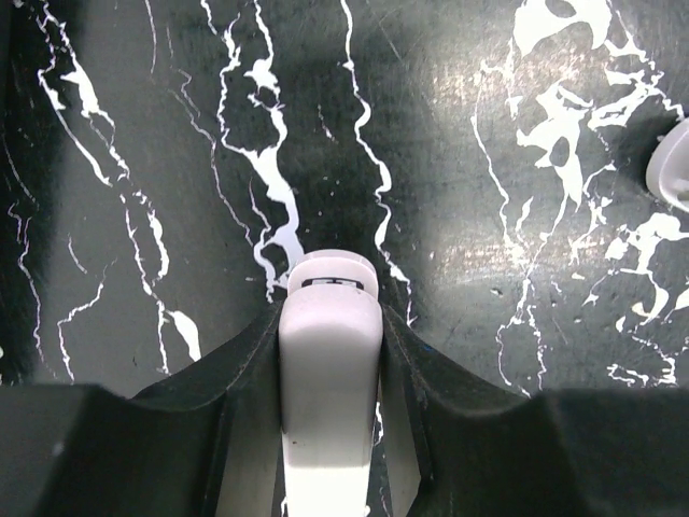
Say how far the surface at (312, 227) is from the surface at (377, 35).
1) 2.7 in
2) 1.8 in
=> 1) 2.7 in
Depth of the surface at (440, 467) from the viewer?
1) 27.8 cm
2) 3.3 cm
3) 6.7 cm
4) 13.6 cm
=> 3) 6.7 cm
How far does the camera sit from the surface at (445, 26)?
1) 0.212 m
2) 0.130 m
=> 2) 0.130 m
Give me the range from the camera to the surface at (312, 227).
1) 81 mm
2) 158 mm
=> 2) 158 mm
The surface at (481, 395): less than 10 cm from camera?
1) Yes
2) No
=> 1) Yes
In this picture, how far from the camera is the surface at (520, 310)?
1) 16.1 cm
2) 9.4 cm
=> 1) 16.1 cm
